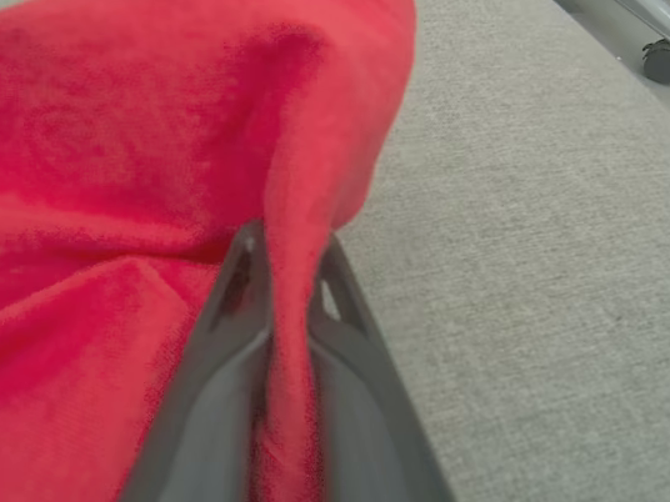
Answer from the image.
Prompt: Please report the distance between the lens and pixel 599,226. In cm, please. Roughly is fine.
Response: Around 20 cm

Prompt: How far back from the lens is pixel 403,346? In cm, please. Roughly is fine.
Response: Around 16 cm

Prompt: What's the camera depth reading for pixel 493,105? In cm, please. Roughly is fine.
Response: Around 23 cm

